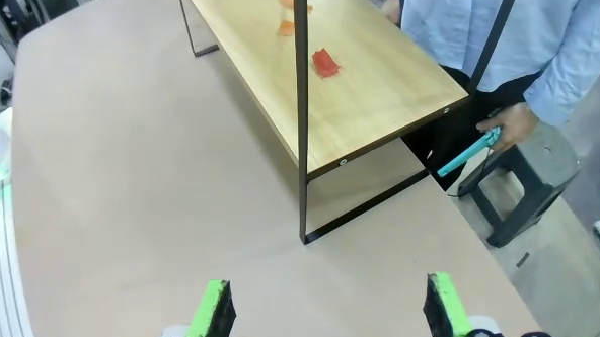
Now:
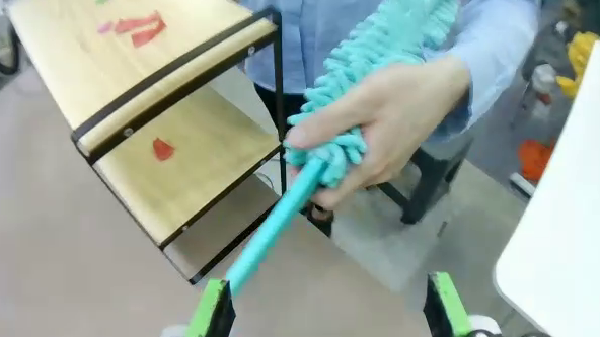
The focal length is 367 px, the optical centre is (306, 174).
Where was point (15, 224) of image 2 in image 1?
[92, 128]
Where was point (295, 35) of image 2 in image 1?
[465, 4]
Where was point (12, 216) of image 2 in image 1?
[90, 118]
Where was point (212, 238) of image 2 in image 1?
[339, 195]
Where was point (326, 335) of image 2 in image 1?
out of view
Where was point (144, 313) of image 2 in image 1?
[233, 265]
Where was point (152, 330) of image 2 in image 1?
[239, 288]
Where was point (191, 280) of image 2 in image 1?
[305, 238]
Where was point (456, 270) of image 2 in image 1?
[526, 306]
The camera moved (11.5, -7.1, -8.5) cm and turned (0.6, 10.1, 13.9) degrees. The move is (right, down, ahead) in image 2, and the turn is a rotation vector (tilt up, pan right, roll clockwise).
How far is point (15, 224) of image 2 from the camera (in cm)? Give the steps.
Same point in image 1: (92, 128)
Lens distortion: too large to triangulate
Estimated depth: about 55.2 cm
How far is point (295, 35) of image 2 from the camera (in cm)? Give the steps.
Same point in image 1: (465, 4)
Lens distortion: too large to triangulate
Estimated depth: about 63.9 cm
